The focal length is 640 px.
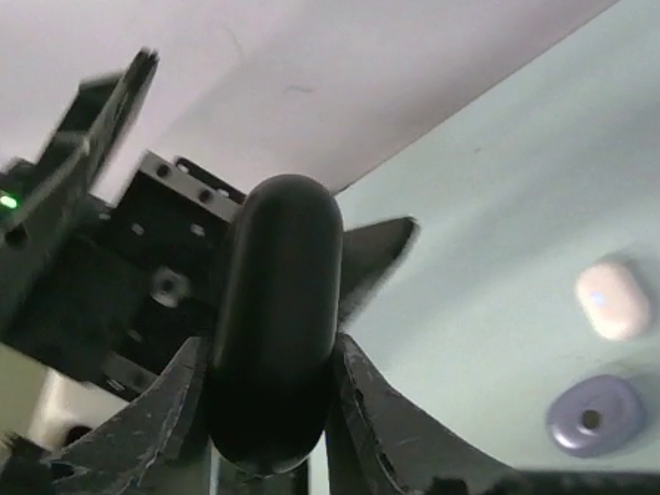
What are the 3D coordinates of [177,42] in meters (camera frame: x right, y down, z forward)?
(-0.178, -0.238, 0.733)

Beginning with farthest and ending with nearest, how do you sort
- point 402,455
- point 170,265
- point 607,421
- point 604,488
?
point 607,421 → point 170,265 → point 402,455 → point 604,488

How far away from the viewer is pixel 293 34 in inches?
28.95

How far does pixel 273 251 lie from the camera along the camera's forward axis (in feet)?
0.403

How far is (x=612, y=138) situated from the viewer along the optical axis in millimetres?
575

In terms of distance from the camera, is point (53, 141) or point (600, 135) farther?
point (600, 135)

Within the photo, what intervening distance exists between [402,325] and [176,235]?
393mm

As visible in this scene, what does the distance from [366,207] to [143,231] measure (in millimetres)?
519

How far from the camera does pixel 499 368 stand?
1.746 feet

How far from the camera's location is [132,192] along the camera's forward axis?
273mm

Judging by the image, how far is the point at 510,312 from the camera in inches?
21.79

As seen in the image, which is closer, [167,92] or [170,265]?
[170,265]

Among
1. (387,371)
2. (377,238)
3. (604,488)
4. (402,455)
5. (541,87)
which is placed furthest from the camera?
(541,87)

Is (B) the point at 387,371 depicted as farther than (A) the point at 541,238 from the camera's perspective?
Yes

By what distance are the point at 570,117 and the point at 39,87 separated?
610mm

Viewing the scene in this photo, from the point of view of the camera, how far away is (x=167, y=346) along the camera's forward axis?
264mm

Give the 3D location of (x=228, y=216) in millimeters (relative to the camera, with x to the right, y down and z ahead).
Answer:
(-45, -13, 272)

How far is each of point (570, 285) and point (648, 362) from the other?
9.2 centimetres

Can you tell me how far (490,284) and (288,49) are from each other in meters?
0.366

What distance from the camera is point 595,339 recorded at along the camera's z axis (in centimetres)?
48.9

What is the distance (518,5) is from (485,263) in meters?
0.313

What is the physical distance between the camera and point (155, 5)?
27.53 inches

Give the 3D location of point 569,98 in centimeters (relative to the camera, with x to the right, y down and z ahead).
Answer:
(22.8, -14.3, 63.7)
